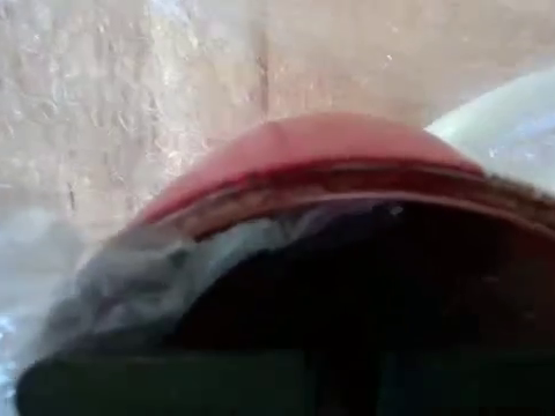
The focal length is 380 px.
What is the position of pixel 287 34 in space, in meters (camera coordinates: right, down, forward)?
(0.003, -0.057, 0.123)

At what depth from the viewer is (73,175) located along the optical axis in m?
0.143

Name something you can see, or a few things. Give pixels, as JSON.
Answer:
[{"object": "mug", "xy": [317, 173]}]

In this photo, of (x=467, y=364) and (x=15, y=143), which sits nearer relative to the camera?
(x=467, y=364)

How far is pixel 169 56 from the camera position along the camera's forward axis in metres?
0.129

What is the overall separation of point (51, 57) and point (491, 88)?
15.1 centimetres

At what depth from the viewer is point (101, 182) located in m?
0.142

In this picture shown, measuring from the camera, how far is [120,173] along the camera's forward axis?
5.53 inches

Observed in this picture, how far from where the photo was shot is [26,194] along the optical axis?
14.8cm

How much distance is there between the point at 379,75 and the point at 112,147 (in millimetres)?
97

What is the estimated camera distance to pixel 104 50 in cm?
13.0

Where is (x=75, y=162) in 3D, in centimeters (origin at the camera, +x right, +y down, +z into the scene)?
(-7.5, -1.7, 14.1)

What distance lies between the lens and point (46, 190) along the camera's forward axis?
0.146m

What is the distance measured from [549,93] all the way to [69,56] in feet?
0.535

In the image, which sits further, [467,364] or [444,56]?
[444,56]

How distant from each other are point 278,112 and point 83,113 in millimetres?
70

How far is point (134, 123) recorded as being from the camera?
0.443ft
